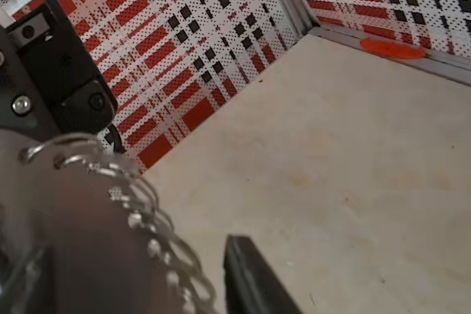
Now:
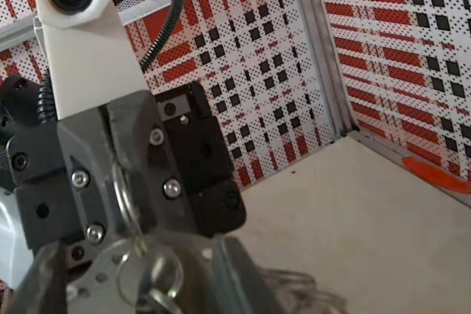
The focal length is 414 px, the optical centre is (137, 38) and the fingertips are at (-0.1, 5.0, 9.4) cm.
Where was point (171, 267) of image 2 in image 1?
out of view
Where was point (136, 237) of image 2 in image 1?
out of view
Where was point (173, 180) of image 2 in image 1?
[22, 96]
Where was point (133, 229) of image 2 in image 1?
out of view
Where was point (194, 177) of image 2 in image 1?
[57, 90]
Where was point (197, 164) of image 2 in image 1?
[57, 77]
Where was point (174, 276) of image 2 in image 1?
out of view
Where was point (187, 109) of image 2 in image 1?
[46, 27]
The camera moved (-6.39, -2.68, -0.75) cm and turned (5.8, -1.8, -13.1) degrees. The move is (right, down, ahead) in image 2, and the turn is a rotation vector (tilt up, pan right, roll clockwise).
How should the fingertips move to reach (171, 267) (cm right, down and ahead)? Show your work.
Same point in image 1: out of view, so can't triangulate
Estimated depth ~ 11.2 cm
Right of the camera ~ 0.9 cm
Down from the camera ~ 5.8 cm
From the fingertips = (right, down, depth) - fingertips = (0.9, 5.8, 11.2) - (-0.1, 5.0, 9.4) = (1.0, 0.8, 1.8) cm
If I closed now, would that point be between the fingertips? maybe
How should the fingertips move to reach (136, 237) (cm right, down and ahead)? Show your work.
Same point in image 1: out of view, so can't triangulate
Estimated depth ~ 11.5 cm
Right of the camera ~ 0.0 cm
Down from the camera ~ 5.2 cm
From the fingertips = (right, down, depth) - fingertips = (0.0, 5.2, 11.5) - (-0.1, 5.0, 9.4) = (0.1, 0.2, 2.1) cm
If I closed now, would that point be between the fingertips? no
